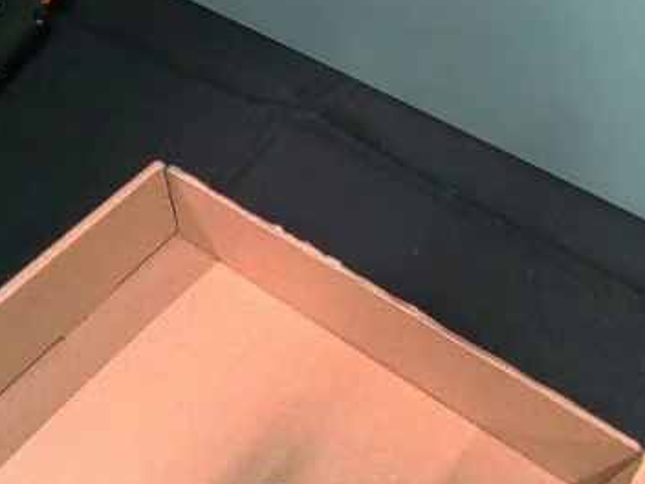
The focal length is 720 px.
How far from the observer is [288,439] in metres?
0.25

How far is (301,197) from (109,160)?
9.2cm

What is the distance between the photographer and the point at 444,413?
26.1cm

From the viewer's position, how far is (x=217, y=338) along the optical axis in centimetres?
27.5

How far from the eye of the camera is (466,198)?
326mm

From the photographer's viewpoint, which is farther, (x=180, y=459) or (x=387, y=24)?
(x=387, y=24)

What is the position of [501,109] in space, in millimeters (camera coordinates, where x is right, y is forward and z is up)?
(165, 688, 123)

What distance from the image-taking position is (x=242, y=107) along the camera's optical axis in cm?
35.7

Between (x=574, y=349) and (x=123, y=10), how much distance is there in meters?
0.29

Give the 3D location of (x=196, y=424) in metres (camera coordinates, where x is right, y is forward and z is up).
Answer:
(-0.045, 0.252, -0.065)

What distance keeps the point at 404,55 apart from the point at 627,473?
558 millimetres

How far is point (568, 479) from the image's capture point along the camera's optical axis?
0.806ft

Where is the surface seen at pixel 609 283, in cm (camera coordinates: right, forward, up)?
(11.8, 30.3, -1.7)

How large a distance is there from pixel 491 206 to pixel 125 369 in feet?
0.56

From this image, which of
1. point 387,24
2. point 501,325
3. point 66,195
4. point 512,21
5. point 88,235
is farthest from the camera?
point 387,24

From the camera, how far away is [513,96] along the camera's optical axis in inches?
26.33

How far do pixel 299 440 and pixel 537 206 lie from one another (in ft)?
0.50

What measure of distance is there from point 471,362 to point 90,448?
134mm

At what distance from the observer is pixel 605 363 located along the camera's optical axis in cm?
28.0

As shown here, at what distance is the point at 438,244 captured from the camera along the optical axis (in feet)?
1.02

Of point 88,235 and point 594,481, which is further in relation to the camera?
point 88,235

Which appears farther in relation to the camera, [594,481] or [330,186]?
[330,186]

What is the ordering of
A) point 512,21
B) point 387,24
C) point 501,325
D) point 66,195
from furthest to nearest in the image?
point 387,24
point 512,21
point 66,195
point 501,325
